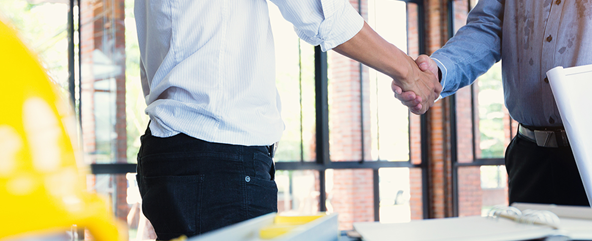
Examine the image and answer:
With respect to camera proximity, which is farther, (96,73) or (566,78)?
(96,73)

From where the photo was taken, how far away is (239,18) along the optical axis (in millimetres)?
1325

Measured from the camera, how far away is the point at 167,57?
1304mm

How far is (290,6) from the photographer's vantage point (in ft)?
4.58

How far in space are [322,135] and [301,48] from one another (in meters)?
0.96

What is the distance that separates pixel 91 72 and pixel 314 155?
239cm

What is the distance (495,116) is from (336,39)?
559 cm

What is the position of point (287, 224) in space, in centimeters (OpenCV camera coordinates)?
(-1, 11, 63)

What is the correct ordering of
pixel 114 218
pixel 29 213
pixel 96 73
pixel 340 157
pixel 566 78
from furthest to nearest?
1. pixel 340 157
2. pixel 96 73
3. pixel 566 78
4. pixel 114 218
5. pixel 29 213

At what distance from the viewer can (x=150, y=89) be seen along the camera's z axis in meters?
1.50

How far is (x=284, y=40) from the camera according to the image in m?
6.22

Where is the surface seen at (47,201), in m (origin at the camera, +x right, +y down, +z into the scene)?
(-0.15, 0.05, 0.37)

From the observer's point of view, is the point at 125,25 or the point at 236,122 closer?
the point at 236,122

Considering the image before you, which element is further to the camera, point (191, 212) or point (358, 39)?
point (358, 39)

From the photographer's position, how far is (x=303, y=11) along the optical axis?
1.41m

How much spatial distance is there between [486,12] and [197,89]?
91 cm

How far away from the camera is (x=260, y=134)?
4.29ft

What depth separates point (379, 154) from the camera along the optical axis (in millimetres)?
6681

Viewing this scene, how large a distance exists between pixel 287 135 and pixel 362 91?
3.59 ft

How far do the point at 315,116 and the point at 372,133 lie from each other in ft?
2.65

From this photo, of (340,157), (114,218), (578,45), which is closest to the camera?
(114,218)

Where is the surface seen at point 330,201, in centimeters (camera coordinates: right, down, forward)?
(38, 88, 643)

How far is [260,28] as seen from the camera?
4.48 ft
